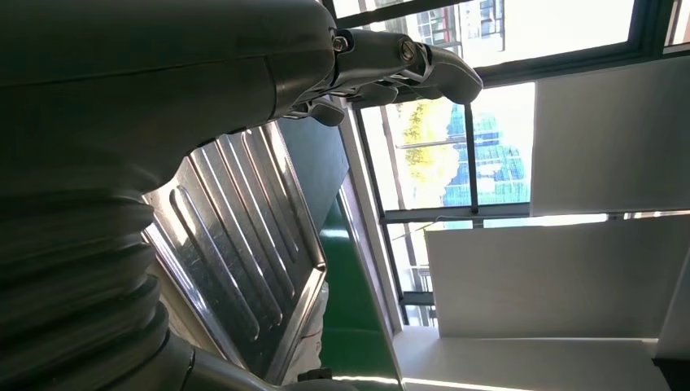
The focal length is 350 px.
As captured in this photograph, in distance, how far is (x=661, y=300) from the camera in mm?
2183

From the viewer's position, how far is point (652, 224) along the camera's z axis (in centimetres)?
202.6

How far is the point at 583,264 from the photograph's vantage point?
2265 mm

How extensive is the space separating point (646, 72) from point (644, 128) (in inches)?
10.88

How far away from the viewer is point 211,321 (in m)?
0.315

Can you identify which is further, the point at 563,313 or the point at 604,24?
the point at 563,313

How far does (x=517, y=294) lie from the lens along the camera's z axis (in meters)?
2.513

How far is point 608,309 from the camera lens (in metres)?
2.325

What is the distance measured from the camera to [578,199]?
6.681 feet

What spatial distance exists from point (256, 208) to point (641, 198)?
2.300 metres

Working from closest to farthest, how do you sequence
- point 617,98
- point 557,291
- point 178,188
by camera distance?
point 178,188
point 617,98
point 557,291

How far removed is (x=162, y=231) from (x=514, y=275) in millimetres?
2620

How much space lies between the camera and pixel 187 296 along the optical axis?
0.953 ft

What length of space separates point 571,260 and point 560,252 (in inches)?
3.34

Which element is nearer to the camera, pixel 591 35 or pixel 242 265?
pixel 242 265

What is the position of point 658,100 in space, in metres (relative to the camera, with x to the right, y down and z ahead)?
(1.509, -0.444, 1.676)

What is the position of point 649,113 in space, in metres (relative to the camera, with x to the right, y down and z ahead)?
(1.498, -0.390, 1.712)

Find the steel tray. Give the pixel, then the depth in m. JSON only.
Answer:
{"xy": [237, 245], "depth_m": 0.367}
